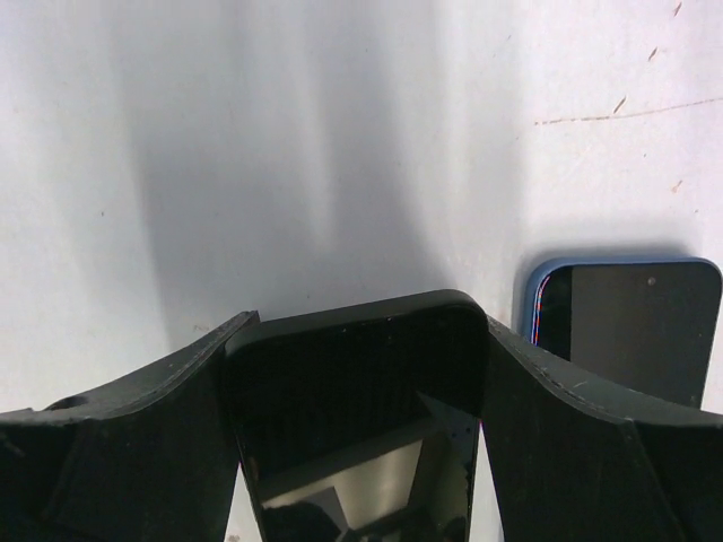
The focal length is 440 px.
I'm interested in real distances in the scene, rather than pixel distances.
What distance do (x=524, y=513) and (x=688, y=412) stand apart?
0.045 meters

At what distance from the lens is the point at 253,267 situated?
0.491 feet

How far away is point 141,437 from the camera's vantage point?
0.073 m

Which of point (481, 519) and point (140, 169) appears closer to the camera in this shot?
point (140, 169)

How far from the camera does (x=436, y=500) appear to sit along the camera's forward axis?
0.147 meters

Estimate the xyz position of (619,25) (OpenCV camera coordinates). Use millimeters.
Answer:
(85, -84, 146)

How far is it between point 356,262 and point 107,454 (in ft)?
0.330

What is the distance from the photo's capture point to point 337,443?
130mm

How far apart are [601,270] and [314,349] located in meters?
0.105

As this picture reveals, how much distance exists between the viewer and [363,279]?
0.507ft

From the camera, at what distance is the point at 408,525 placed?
148 mm

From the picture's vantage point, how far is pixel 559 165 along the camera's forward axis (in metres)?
0.154

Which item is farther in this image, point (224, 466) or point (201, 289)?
point (201, 289)

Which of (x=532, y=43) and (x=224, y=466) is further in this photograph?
(x=532, y=43)

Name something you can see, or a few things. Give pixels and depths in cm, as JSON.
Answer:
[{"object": "black phone", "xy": [356, 419], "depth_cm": 12.9}, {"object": "blue phone", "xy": [633, 322], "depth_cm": 16.0}]

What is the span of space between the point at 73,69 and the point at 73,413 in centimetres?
11.3

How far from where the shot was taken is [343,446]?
5.15 inches

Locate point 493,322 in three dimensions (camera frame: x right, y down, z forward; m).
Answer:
(0.038, 0.015, 0.134)
